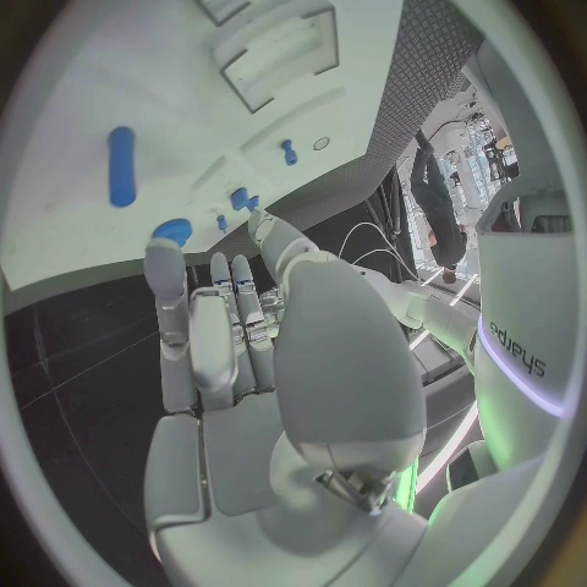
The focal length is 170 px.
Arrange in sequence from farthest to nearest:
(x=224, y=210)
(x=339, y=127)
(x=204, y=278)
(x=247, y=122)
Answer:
(x=204, y=278) > (x=224, y=210) > (x=339, y=127) > (x=247, y=122)

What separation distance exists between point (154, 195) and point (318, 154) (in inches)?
8.07

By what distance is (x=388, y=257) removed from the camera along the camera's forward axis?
68.4cm

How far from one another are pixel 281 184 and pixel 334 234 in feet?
1.779

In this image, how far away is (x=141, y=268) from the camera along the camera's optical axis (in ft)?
0.790

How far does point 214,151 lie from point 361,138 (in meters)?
0.204

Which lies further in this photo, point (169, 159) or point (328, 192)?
point (328, 192)

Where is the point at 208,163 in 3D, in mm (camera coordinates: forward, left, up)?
(131, 77, 101)

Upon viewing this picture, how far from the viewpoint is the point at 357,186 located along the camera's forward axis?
40.8 cm

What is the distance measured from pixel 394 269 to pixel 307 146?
70.7 centimetres

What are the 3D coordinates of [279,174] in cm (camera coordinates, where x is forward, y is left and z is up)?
(20.7, 1.2, 13.2)

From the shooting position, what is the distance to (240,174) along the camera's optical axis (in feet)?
0.557

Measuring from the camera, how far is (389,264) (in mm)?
688

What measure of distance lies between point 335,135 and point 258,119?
0.108 metres

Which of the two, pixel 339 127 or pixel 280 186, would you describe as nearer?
pixel 339 127

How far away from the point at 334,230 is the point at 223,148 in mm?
673

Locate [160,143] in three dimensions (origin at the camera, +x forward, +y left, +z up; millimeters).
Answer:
(82, 95, 89)

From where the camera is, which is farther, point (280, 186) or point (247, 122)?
point (280, 186)

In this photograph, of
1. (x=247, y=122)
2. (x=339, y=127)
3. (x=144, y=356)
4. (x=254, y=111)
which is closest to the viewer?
(x=254, y=111)

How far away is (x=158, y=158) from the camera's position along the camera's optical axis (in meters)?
0.091

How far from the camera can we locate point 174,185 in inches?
5.13

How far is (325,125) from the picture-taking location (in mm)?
142

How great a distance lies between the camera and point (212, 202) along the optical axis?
196mm
